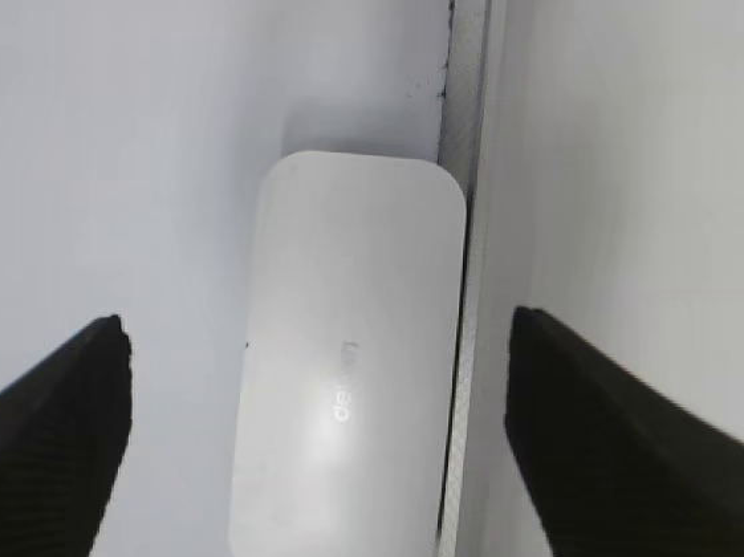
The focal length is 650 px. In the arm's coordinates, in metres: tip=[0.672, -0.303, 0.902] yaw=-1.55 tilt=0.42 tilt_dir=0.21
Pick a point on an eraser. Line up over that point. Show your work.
Eraser: at (350, 362)
Spot straight below the gripper: (333, 293)
Offset right in the picture ≈ 0.007 m
Offset up in the picture ≈ -0.022 m
Picture right, in the arm's axes = (cos(yaw), sin(yaw)) = (cos(-1.55), sin(-1.55)) = (0.021, -1.000)
Picture up, in the arm's axes = (-sin(yaw), cos(yaw)) = (1.000, 0.021)
Move = offset right × picture right + offset up × picture up = 0.007 × (0.021, -1.000) + (-0.022) × (1.000, 0.021) = (-0.022, -0.007) m
Target = tip + move = (0.672, -0.303) + (-0.022, -0.007) = (0.650, -0.310) m
Distance to move = √((-0.022)² + (-0.007)²) = 0.023 m
Lined up to begin with (within 0.02 m)? 0.023 ≥ 0.02, so no
